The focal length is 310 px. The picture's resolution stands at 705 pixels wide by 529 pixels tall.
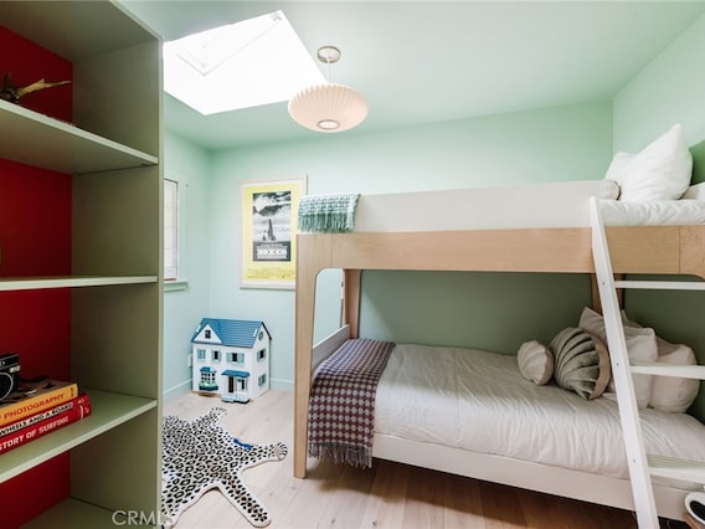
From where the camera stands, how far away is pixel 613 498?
135 centimetres

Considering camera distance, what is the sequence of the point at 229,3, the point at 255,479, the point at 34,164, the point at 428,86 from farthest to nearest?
1. the point at 428,86
2. the point at 255,479
3. the point at 229,3
4. the point at 34,164

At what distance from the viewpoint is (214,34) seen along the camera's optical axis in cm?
188

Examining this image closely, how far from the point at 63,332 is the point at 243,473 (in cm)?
125

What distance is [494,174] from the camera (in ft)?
8.18

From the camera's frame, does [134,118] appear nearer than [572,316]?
Yes

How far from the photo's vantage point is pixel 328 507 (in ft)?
5.03

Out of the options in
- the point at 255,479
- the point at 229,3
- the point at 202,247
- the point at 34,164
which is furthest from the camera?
the point at 202,247

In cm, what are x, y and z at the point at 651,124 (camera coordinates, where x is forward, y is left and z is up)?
(189, -174, 82)

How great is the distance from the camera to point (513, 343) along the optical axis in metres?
2.46

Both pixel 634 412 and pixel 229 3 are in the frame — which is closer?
pixel 634 412

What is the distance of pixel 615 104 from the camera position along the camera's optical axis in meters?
2.24

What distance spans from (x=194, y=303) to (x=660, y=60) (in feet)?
12.4

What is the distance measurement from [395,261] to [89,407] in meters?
1.32

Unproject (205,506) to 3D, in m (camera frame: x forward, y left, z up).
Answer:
(1.49, 0.73, -1.20)

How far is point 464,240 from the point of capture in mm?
1534

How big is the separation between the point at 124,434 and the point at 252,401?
1771 mm

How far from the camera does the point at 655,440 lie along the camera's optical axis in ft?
4.39

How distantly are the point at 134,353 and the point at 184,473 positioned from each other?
115 centimetres

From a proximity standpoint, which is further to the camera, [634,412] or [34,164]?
[634,412]

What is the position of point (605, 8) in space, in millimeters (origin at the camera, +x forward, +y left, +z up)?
(1469, -1155, 1178)

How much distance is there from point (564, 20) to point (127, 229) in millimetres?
2126

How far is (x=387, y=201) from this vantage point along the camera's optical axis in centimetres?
165
